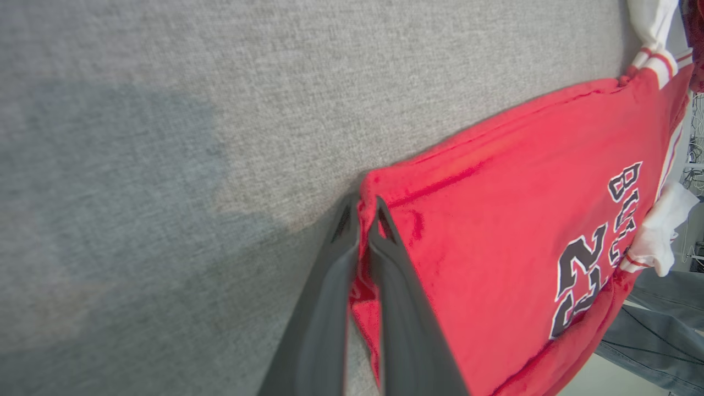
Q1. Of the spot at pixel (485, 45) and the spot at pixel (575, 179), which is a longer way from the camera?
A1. The spot at pixel (575, 179).

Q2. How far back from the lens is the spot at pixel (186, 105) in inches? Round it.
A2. 3 in.

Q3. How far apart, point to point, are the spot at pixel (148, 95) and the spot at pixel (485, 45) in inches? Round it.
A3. 5 in.

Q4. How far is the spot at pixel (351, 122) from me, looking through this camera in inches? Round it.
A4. 4 in.

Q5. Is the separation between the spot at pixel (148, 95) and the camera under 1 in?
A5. No.

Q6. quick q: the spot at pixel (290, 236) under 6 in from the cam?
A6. Yes.

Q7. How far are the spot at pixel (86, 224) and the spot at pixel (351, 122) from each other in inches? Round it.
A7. 3 in.

